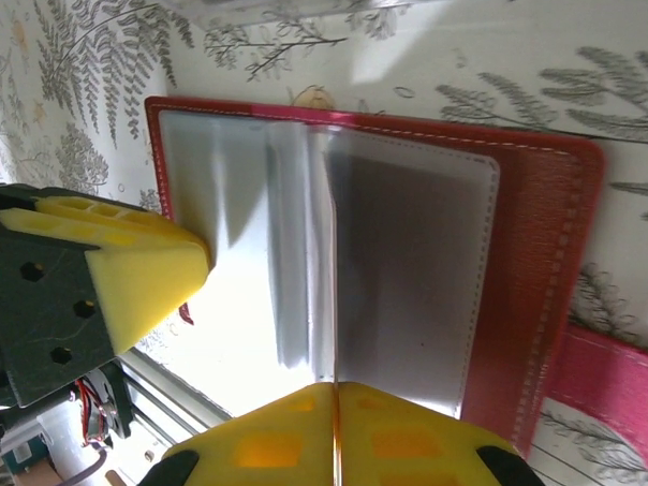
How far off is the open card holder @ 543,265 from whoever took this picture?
approx. 3.6 inches
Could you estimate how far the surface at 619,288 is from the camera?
approx. 3.3 inches
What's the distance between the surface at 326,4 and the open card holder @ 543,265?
approx. 3.3 inches
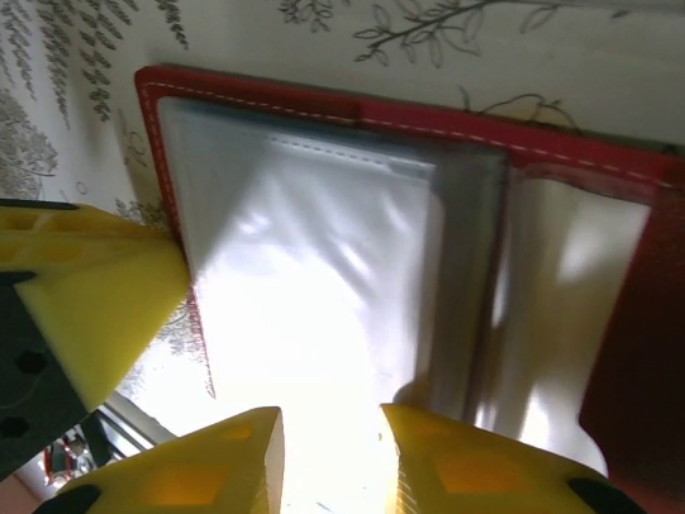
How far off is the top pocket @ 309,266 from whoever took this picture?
approx. 3.5 inches
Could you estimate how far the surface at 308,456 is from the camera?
approx. 4.9 inches
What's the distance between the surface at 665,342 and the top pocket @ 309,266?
approx. 2.1 inches
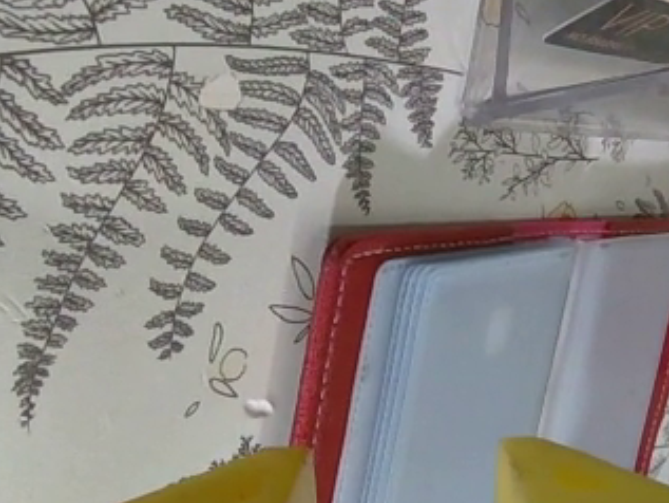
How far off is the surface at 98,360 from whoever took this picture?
approx. 5.0 inches
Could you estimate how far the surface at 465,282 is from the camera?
approx. 6.4 inches
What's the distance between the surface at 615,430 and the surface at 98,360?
approx. 6.7 inches
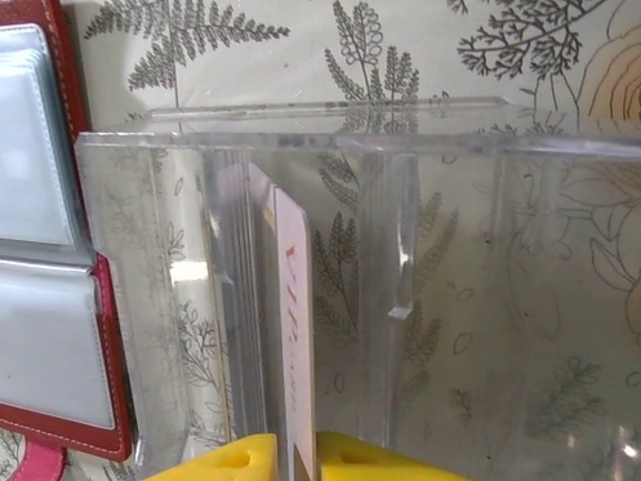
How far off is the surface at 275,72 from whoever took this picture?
approx. 5.0 inches
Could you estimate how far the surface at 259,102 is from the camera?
approx. 5.1 inches
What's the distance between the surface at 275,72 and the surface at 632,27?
approx. 2.9 inches
